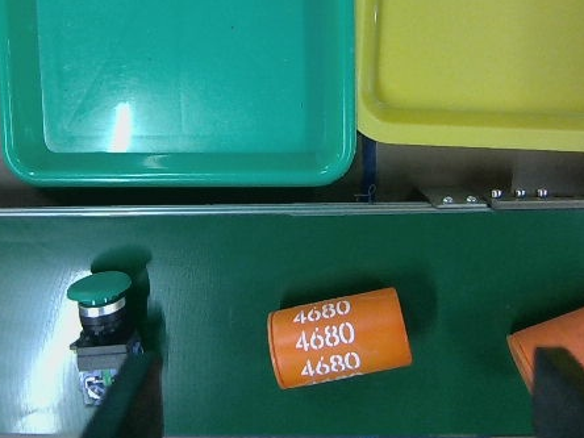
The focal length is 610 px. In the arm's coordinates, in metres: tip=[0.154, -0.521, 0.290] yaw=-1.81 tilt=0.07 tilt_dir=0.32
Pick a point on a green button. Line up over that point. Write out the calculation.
Green button: at (97, 290)
Where the gripper would land: (331, 216)
Gap right in the picture ≈ -0.146 m
Gap up in the picture ≈ -0.042 m
Picture right, in the arm's axes = (cos(yaw), sin(yaw)) = (cos(-1.81), sin(-1.81)) = (-0.237, -0.972)
Picture up, in the arm's axes = (-sin(yaw), cos(yaw)) = (0.972, -0.237)
Move = gap right * picture right + gap up * picture up = -0.146 * (-0.237, -0.972) + (-0.042) * (0.972, -0.237) = (-0.006, 0.152) m
New position = tip + move = (0.154, -0.521) + (-0.006, 0.152) = (0.148, -0.369) m
Distance to move = sqrt((-0.006)^2 + 0.152^2) = 0.152 m
Lined up already (within 0.02 m)? 0.152 >= 0.02, so no
